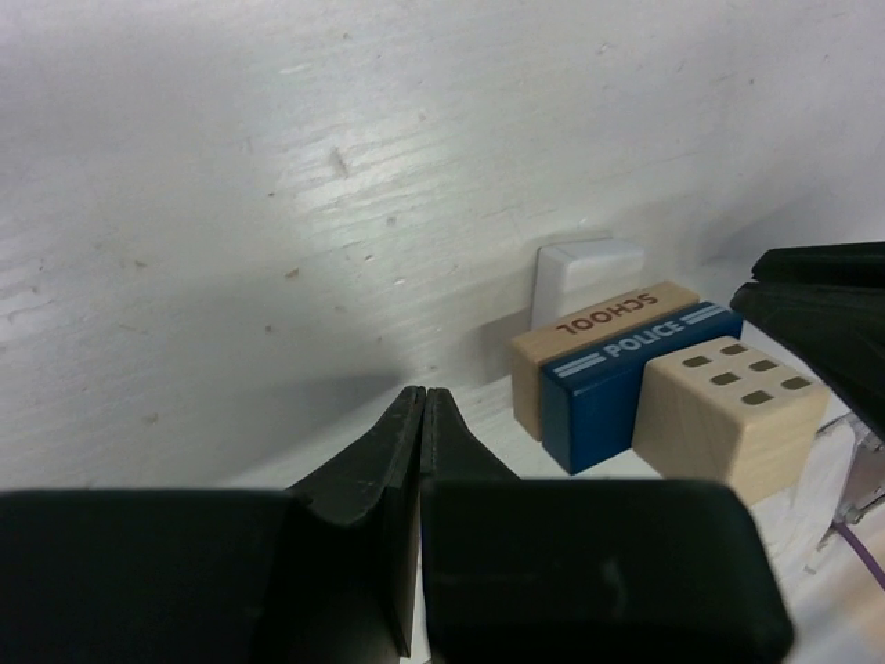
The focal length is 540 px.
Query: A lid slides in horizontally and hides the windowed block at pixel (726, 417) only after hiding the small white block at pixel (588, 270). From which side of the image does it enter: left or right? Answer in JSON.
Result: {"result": "left"}
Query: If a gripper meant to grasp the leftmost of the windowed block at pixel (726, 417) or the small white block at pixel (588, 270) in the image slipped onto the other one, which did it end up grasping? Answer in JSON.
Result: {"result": "the windowed block"}
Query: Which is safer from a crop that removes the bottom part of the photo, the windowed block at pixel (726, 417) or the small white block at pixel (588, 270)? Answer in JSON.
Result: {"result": "the small white block"}
